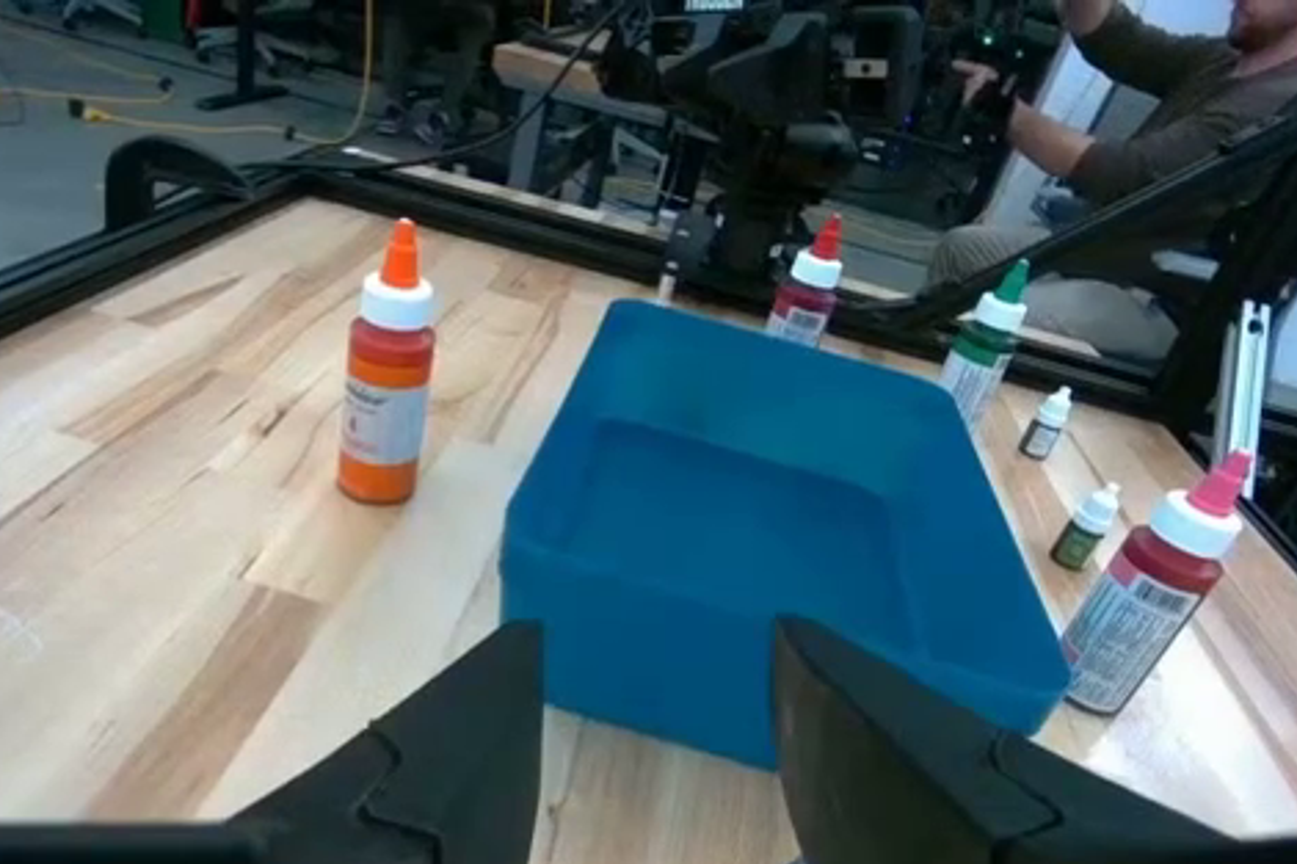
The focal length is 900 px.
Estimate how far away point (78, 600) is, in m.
0.31
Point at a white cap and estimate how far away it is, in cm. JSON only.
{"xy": [1094, 514], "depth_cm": 46.8}
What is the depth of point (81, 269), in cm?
50.5
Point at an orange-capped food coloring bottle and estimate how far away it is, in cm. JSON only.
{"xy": [390, 329], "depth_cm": 35.1}
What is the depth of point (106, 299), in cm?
50.6
